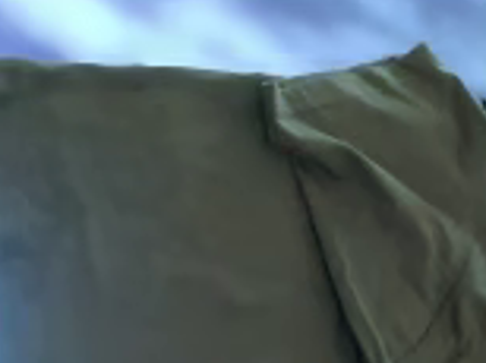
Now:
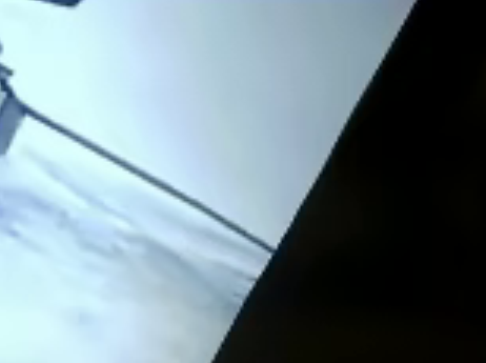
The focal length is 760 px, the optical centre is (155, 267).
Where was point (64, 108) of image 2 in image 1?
out of view
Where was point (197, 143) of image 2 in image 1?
out of view
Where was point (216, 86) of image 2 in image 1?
out of view
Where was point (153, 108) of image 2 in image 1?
out of view
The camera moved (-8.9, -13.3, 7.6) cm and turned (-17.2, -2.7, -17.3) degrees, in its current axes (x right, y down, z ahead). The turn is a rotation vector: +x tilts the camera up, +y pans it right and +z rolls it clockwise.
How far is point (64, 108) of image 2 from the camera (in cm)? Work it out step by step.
Match in image 1: out of view, so can't triangulate
Depth by eye ≈ 27.0 cm
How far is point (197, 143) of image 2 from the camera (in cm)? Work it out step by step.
Match in image 1: out of view, so can't triangulate
Depth by eye ≈ 28.7 cm
